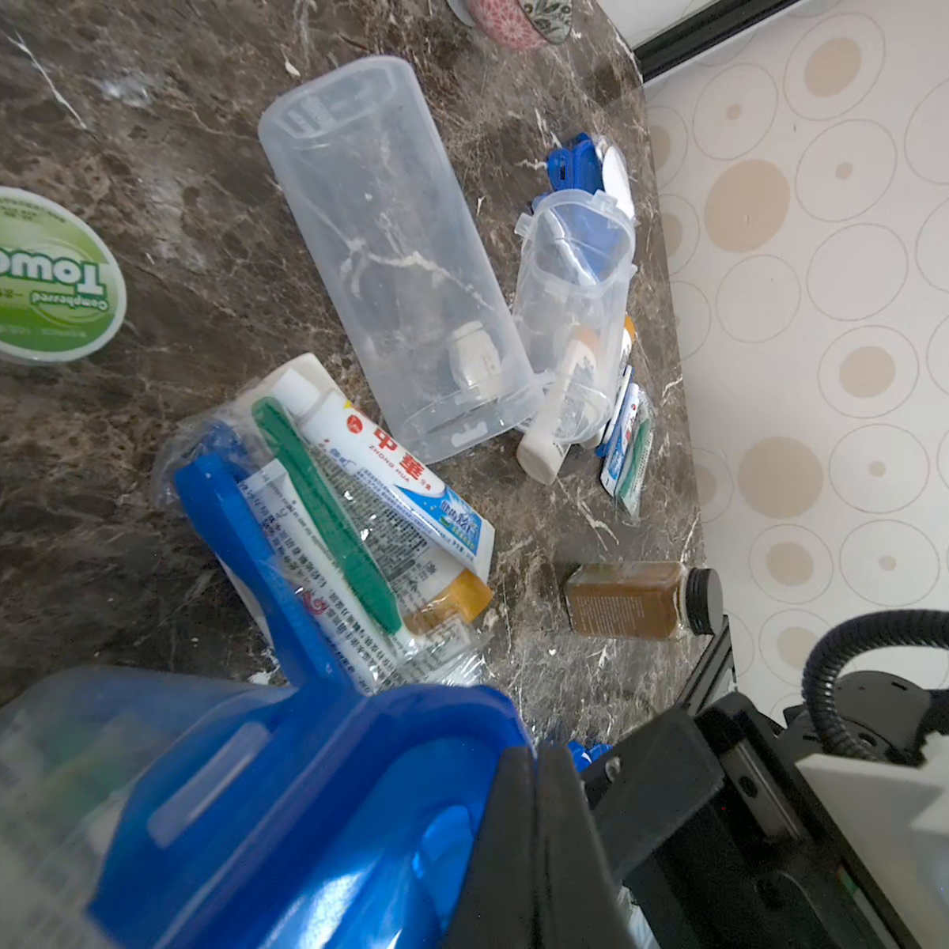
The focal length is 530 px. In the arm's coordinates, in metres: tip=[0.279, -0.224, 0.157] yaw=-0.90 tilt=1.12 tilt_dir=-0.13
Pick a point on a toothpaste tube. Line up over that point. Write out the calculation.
Toothpaste tube: at (334, 426)
Where the gripper would land: (160, 692)
Offset right in the image ≈ 0.022 m
Offset up in the image ≈ 0.082 m
Image right, in the arm's axes = (cos(yaw), sin(yaw)) = (cos(-0.90), sin(-0.90)) = (0.622, -0.783)
Image up, in the arm's axes = (-sin(yaw), cos(yaw)) = (0.783, 0.622)
Move = offset right · image right + offset up · image up = 0.022 · (0.622, -0.783) + 0.082 · (0.783, 0.622) = (0.078, 0.034) m
Target = tip + move = (0.279, -0.224) + (0.078, 0.034) = (0.357, -0.190) m
Distance to move = √(0.078² + 0.034²) = 0.085 m
Lined up before moving (within 0.02 m)? 0.085 ≥ 0.02, so no
